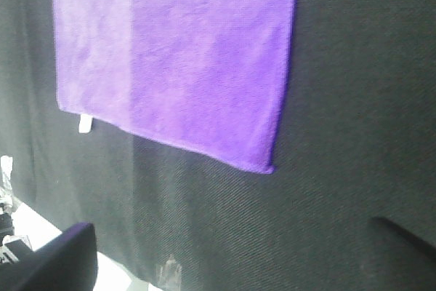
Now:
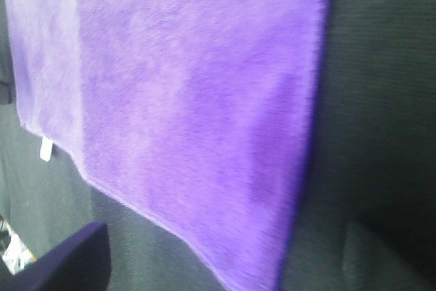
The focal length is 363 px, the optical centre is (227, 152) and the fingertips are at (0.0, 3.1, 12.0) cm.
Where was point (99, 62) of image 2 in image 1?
[145, 42]
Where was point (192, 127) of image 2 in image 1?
[215, 74]
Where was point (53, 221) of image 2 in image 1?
[86, 188]
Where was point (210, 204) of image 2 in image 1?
[226, 123]
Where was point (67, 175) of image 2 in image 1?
[105, 141]
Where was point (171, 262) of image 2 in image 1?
[196, 178]
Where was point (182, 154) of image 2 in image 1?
[207, 94]
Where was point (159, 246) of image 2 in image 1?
[187, 168]
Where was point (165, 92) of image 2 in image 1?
[196, 54]
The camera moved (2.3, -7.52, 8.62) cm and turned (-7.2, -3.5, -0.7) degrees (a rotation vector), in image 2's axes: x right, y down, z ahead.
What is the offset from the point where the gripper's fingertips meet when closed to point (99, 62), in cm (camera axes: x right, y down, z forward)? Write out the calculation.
Same point in image 1: (145, 42)
Lens distortion: small
With the camera's turn undone = (145, 42) rotated by (7.2, 3.5, 0.7) degrees = (166, -9)
Disparity in y = -9 - 62 = -71 px
Pixels from centre = -9 - 152 = -161 px
Depth = (focal length × move down - pixels from centre × move ahead) / disparity = (363 × (-7.52) - (-161) × 8.62) / (-71) = (-2729.76 - (-1387.82)) / (-71) = -1341.94 / (-71) = 18.9 cm
Right of the camera = (x - centre x) × depth / focal length = (99 - 227) × 18.9 / 363 = -6.7 cm
Down from the camera = (y - centre y) × depth / focal length = (62 - 152) × 18.9 / 363 = -4.7 cm
Offset = (right, down, depth) - fingertips = (-6.7, -4.7, 18.9) - (0.0, 3.1, 12.0) = (-6.7, -7.8, 6.9) cm
Between the fingers? no
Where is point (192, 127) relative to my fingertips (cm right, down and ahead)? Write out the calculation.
Same point in image 1: (215, 74)
Lens distortion: small
With the camera's turn undone = (215, 74) rotated by (7.2, 3.5, 0.7) degrees = (238, 25)
Disparity in y = 25 - 127 = -102 px
Pixels from centre = 25 - 152 = -127 px
Depth = (focal length × move down - pixels from centre × move ahead) / disparity = (363 × (-7.52) - (-127) × 8.62) / (-102) = (-2729.76 - (-1094.74)) / (-102) = -1635.02 / (-102) = 16.0 cm
Right of the camera = (x - centre x) × depth / focal length = (192 - 227) × 16.0 / 363 = -1.5 cm
Down from the camera = (y - centre y) × depth / focal length = (127 - 152) × 16.0 / 363 = -1.1 cm
Offset = (right, down, depth) - fingertips = (-1.5, -1.1, 16.0) - (0.0, 3.1, 12.0) = (-1.5, -4.2, 4.0) cm
Between the fingers? no
